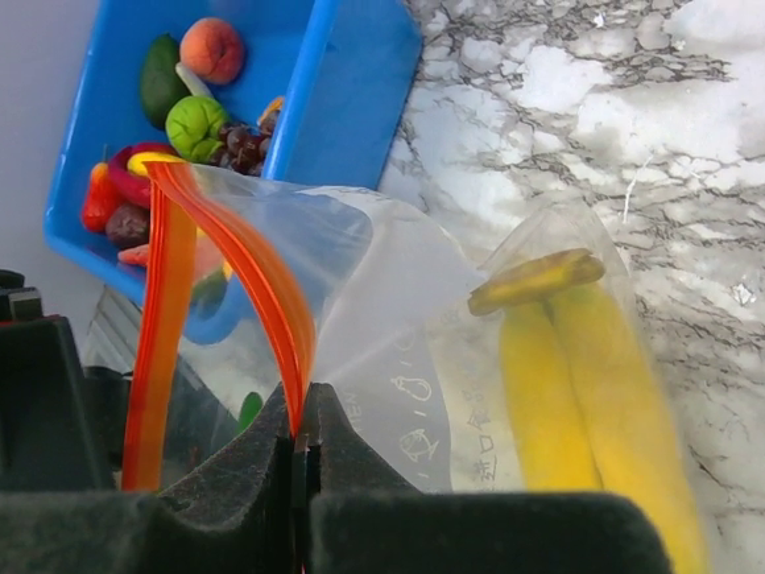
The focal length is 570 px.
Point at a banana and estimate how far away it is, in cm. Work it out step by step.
Pixel: (538, 375)
Opposite edges: (508, 411), (573, 393)
Span in the image = sqrt((573 - 508)**2 + (411 - 393)**2) = 67 px
Actual span ~ 3.5 cm
Depth = focal length * actual span / span in the image = 570 * 3.5 / 67 = 29.8 cm
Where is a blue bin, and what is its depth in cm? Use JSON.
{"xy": [333, 49], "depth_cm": 35.6}
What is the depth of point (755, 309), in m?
0.278
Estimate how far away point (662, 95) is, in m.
0.321
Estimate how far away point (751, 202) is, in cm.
28.5
